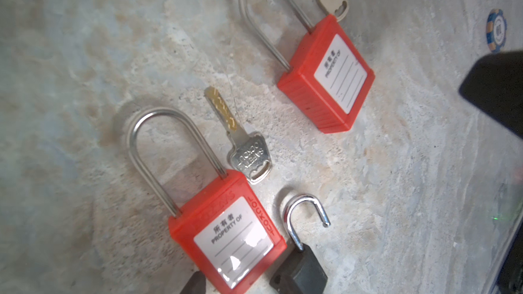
Starting from the current fingertip position, how should the arm move in the gripper frame to reach the red padlock at pixel 222,228? A rough figure will do. Answer in a sentence.
Answer: For the jaws to reach the red padlock at pixel 222,228, they need to travel 0.01 m to the left, 0.03 m up and 0.00 m forward.
what's the forward distance to the key at pixel 248,157 from the fingertips along the tool axis
A rough figure will do. Answer in a sentence.
Answer: In the pointing direction, the distance still to close between the jaws and the key at pixel 248,157 is 0.04 m.
how much sideways and how much vertical for the gripper to target the key at pixel 248,157
A rough figure will do. Answer in a sentence.
Answer: To center the key at pixel 248,157 on the tool axis, the gripper moves 0.01 m to the right and 0.04 m up.
How far sideways must you move the gripper to be aligned with the matte black padlock at pixel 301,266? A rough figure will do. Answer in a sentence.
Answer: In the left-right direction, the matte black padlock at pixel 301,266 is displaced from the claw by 0.04 m to the right.
Estimate the distance from the camera to the matte black padlock at pixel 301,266. A rough figure will do. Answer in a sentence.
Answer: The distance from the camera to the matte black padlock at pixel 301,266 is 0.11 m.
